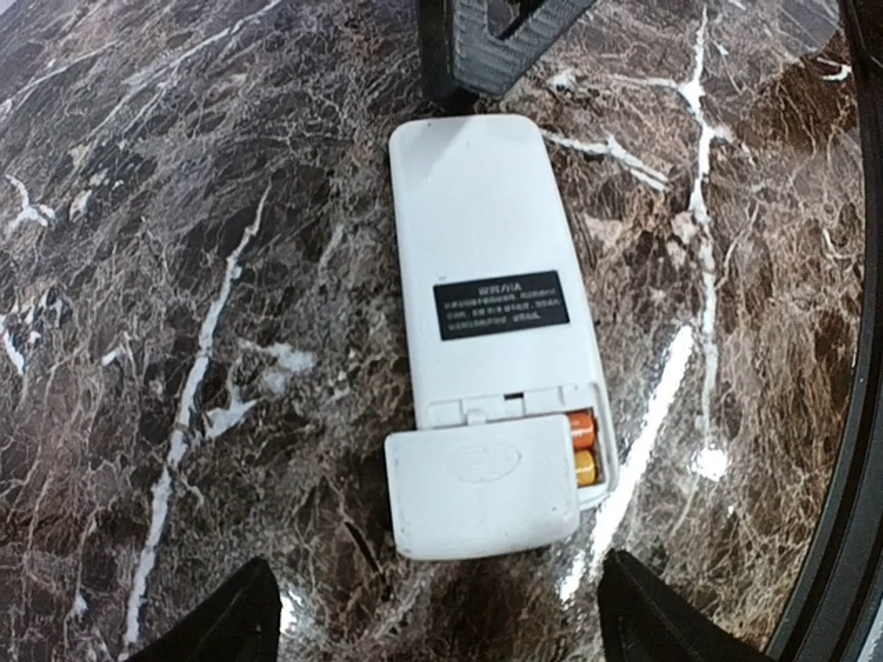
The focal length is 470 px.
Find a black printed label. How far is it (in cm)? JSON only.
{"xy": [489, 306], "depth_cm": 13.2}
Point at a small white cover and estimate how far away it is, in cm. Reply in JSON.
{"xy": [476, 490], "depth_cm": 11.5}
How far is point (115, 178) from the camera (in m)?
0.173
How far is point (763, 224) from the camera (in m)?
0.161
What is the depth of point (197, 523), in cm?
13.0
